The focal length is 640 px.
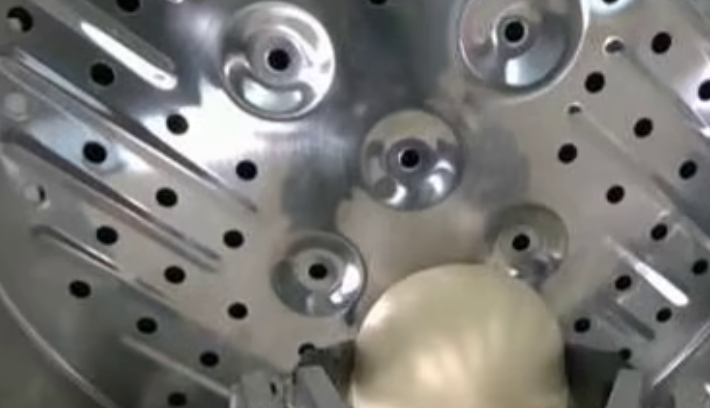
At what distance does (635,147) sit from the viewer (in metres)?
0.207

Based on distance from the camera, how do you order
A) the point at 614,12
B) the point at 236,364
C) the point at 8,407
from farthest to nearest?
the point at 236,364 → the point at 8,407 → the point at 614,12

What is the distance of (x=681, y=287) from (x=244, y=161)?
166 mm

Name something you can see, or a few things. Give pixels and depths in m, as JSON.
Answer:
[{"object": "baozi", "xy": [455, 347], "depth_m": 0.215}]

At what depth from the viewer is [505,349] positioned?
215mm

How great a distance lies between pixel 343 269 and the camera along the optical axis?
0.739ft

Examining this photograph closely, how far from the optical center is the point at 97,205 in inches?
8.45

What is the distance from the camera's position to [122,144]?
206 mm

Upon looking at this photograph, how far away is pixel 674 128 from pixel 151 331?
0.642 feet

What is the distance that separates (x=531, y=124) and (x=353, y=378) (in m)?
0.107

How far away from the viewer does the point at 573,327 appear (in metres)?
0.236

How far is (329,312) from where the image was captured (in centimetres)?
23.1

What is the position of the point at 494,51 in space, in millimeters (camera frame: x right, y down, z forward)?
(44, -48, 195)

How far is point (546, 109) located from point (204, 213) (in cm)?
11.8

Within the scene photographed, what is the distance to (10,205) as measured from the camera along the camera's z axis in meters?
0.214

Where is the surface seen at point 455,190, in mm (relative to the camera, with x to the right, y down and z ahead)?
(35, -5, 214)

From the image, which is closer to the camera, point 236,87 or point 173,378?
point 236,87

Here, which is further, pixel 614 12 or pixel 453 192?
pixel 453 192
